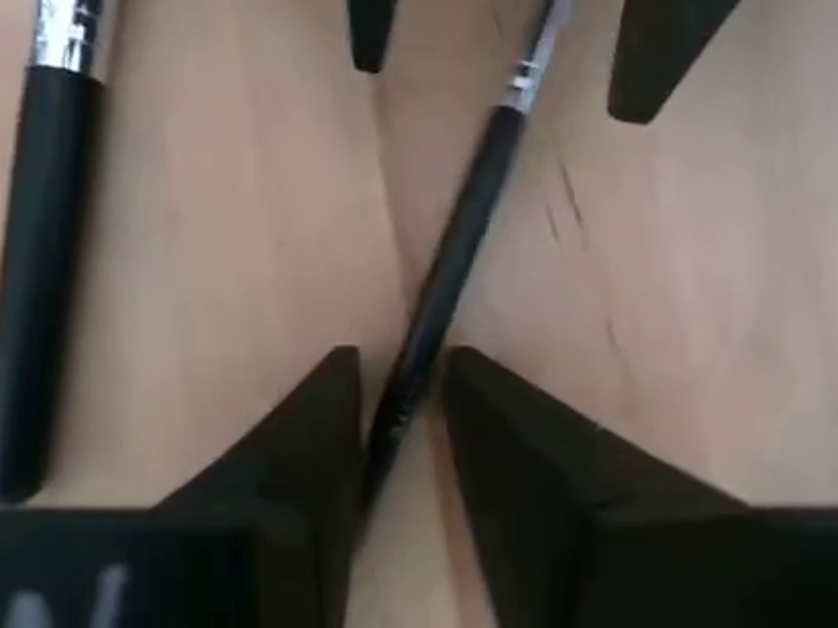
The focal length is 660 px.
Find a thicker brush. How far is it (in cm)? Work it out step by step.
Position in the image: (49, 243)
Edge pixels: (10, 191), (86, 202)
Apparent size = √((86 − 10)² + (202 − 191)²) = 77 px
Physical size ≈ 1.0 cm
Depth = focal length × physical size / apparent size = 660 × 1.0 / 77 = 8.6 cm
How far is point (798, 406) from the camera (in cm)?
10.3
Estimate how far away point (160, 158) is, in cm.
10.3
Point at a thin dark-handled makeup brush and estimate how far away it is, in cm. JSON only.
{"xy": [476, 200], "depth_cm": 9.9}
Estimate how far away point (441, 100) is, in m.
0.105
